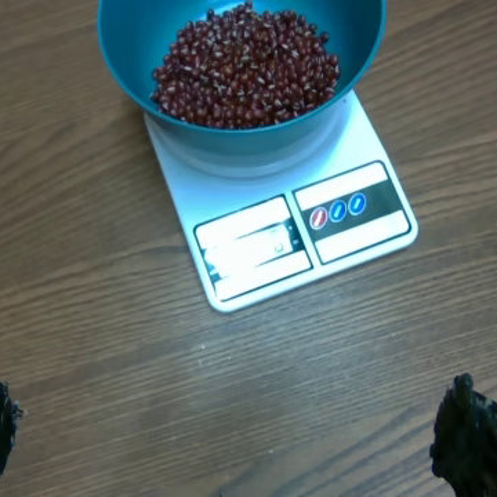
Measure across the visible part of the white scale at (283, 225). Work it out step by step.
True size ≈ 15.2 cm
Edges: (179, 218), (381, 144)
Apparent size = sqrt((381 - 179)^2 + (218 - 144)^2) = 215 px
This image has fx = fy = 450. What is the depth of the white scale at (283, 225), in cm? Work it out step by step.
Depth = focal length * true size / apparent size = 450 * 15.2 / 215 = 31.8 cm
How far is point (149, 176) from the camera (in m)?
0.35
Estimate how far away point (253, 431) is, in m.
0.29
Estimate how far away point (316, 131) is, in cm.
30.2
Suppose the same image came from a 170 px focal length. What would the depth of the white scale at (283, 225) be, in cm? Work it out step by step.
Depth = focal length * true size / apparent size = 170 * 15.2 / 215 = 12.0 cm
